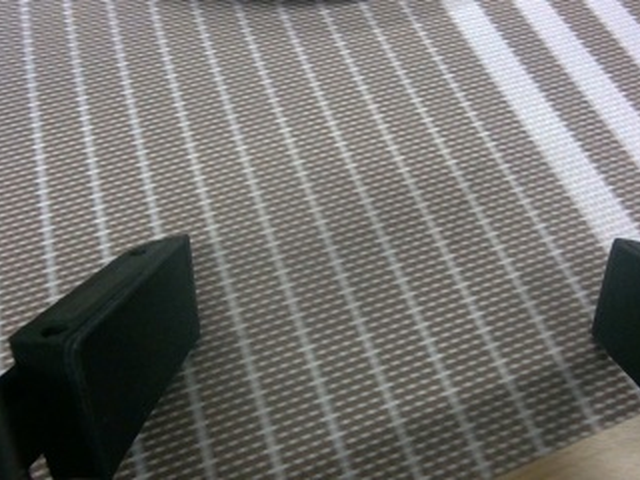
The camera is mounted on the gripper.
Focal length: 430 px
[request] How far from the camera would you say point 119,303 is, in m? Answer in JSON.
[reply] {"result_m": 0.067}
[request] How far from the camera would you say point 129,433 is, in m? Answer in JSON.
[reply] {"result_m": 0.069}
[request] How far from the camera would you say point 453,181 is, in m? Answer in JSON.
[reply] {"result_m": 0.111}
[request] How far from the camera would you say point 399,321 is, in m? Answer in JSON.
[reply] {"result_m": 0.098}
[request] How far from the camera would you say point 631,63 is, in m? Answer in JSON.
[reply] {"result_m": 0.125}
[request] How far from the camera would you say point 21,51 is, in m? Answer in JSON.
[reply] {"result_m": 0.139}
